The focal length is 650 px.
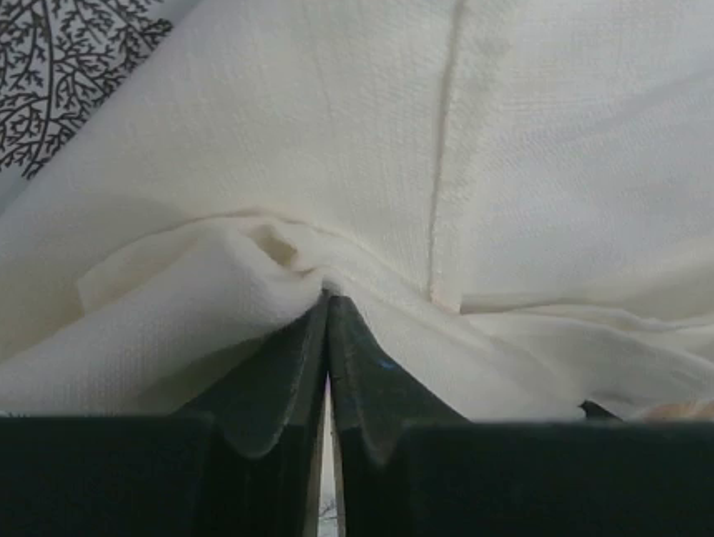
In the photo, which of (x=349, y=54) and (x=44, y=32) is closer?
(x=44, y=32)

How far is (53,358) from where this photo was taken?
0.116 m

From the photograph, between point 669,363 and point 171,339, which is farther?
point 669,363

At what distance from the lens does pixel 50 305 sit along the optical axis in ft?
0.403

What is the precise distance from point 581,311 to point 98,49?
0.534 ft

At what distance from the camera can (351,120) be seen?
0.407 ft

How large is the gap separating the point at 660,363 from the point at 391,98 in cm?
15.7

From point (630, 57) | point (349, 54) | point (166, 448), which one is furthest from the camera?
point (630, 57)

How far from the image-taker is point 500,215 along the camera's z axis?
0.162 metres

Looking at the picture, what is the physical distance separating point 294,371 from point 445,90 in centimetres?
6.6

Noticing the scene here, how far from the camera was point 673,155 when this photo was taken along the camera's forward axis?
0.177 metres

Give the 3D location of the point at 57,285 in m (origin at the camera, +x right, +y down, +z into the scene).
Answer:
(-0.056, 0.003, 0.120)

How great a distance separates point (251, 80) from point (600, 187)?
0.104 m

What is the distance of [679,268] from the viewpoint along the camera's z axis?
0.219 meters

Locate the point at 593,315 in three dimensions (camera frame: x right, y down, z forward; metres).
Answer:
(0.075, 0.015, 0.210)

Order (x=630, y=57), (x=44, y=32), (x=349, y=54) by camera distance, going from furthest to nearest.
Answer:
(x=630, y=57) → (x=349, y=54) → (x=44, y=32)

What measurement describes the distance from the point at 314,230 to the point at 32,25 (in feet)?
0.219

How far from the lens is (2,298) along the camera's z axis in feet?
0.384

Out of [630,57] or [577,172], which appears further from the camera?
[577,172]

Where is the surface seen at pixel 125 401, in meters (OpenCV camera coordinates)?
(-0.042, 0.024, 0.119)

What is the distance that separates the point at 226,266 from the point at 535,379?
13.7cm

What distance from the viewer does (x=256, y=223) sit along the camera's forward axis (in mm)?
128

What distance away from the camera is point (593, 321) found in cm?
21.2
